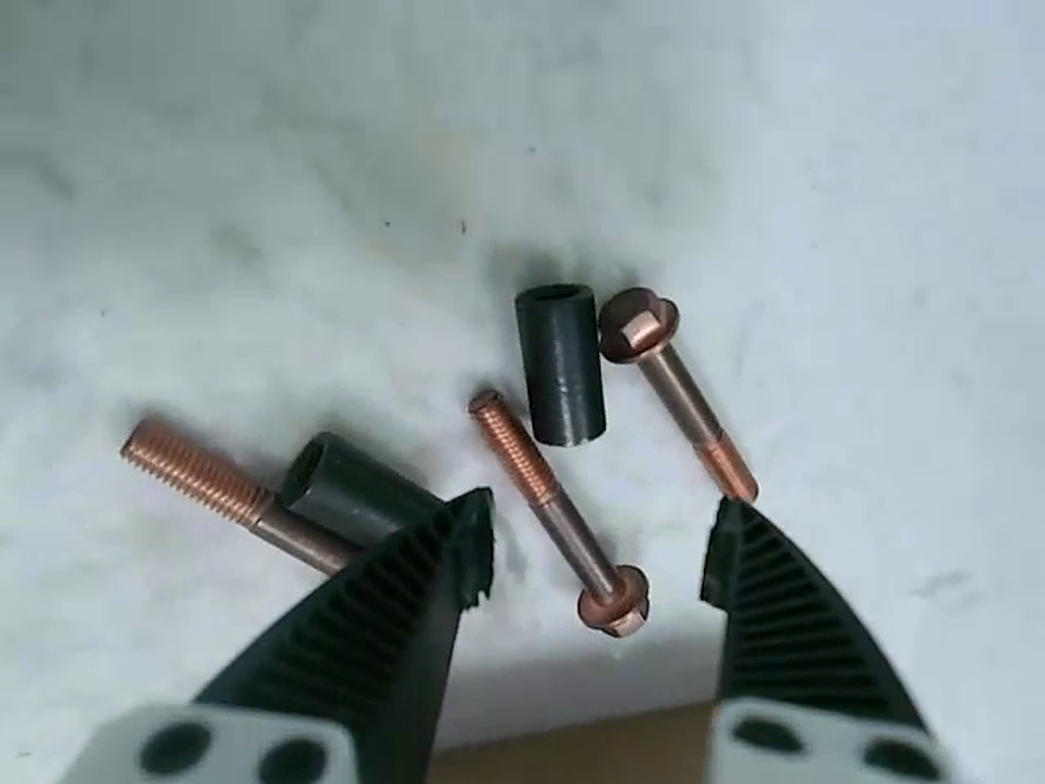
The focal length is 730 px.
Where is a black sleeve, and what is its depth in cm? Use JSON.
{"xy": [559, 365], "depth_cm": 15.6}
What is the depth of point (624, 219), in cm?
16.8
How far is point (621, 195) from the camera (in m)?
0.166
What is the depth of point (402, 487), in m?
0.157
